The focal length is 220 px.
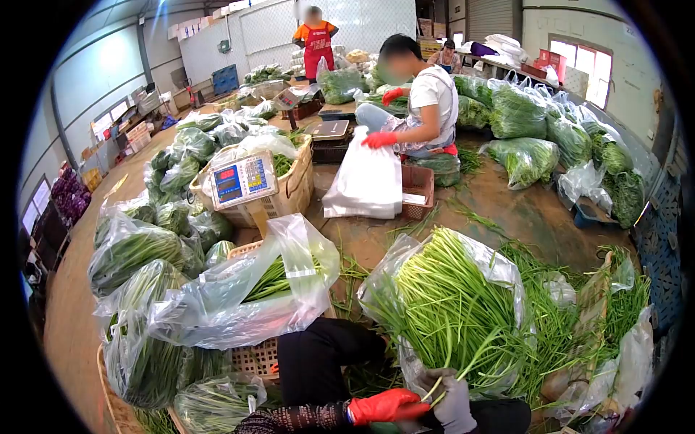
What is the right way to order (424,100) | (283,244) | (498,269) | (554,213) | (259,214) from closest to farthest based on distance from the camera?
(283,244)
(498,269)
(259,214)
(424,100)
(554,213)

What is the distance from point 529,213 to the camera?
41.99 inches

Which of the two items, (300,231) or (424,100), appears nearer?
(300,231)

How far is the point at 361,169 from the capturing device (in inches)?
42.43

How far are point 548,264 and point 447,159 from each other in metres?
0.815

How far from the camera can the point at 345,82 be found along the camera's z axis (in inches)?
76.71

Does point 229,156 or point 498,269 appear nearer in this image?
point 498,269

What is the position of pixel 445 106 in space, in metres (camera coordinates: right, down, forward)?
(0.453, -0.576, 0.931)

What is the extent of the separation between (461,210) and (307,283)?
104.3cm

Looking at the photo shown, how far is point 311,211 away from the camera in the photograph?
1.192 meters

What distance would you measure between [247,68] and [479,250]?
259.19 inches

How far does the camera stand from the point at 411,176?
121.6 cm

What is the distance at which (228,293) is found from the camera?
46.3 centimetres

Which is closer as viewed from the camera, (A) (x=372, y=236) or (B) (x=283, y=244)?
(B) (x=283, y=244)

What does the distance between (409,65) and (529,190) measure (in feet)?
3.649

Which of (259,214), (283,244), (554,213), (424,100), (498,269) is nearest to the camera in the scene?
(283,244)

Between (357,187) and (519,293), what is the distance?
84.7cm

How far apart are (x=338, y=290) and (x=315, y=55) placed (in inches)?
93.53

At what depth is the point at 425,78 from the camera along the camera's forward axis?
0.871m

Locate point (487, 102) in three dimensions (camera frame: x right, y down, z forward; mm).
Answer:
(1087, -978, 1383)

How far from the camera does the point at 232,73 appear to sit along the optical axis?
4481 millimetres

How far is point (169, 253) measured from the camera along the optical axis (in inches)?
21.11

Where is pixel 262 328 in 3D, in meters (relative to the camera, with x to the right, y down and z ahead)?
(-0.196, 0.227, 0.405)
